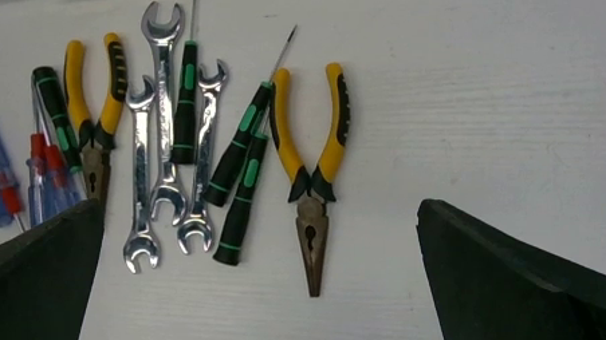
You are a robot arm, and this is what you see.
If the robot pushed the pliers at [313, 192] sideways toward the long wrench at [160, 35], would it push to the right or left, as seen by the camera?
left
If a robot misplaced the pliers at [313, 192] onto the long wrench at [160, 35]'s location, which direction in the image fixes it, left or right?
right
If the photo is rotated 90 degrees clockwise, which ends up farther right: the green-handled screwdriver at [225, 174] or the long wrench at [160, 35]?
the long wrench
